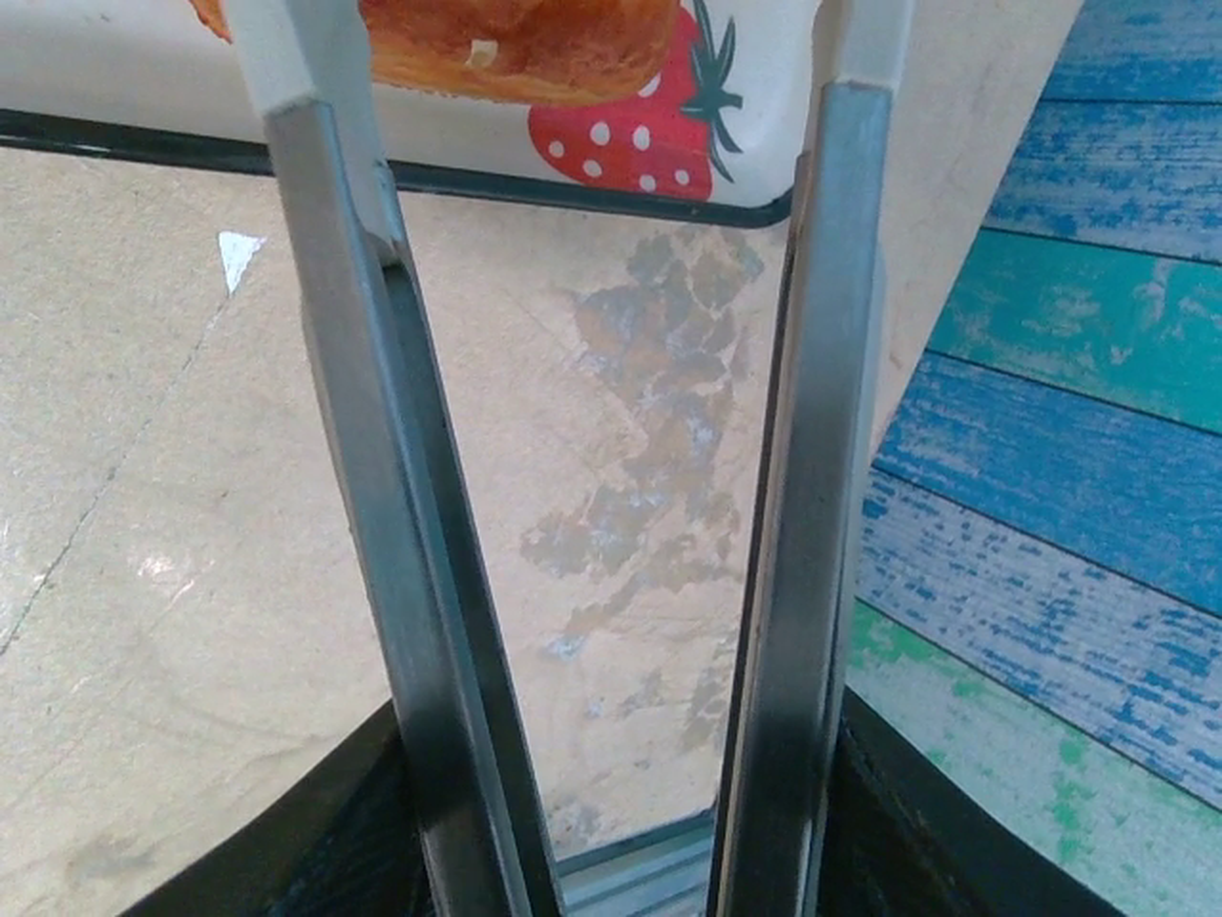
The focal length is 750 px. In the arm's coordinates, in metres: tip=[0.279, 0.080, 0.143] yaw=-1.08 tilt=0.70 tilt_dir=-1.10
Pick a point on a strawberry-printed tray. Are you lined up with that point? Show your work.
Strawberry-printed tray: pixel (104, 77)
Where the gripper would land, going straight down: (272, 391)
Error right in the image ≈ -0.018 m
Error up in the image ≈ 0.073 m
Image right, in the arm's axes = (cos(yaw), sin(yaw)) = (cos(-1.08), sin(-1.08)) = (0.471, -0.882)
Image up, in the arm's axes = (-sin(yaw), cos(yaw)) = (0.882, 0.471)
Move = error right · image right + error up · image up = -0.018 · (0.471, -0.882) + 0.073 · (0.882, 0.471) = (0.056, 0.050) m
Target = tip + move = (0.279, 0.080) + (0.056, 0.050) = (0.335, 0.130) m
Length of the move = √(0.056² + 0.050²) = 0.075 m
Lined up (within 0.02 m)? 0.075 ≥ 0.02, so no
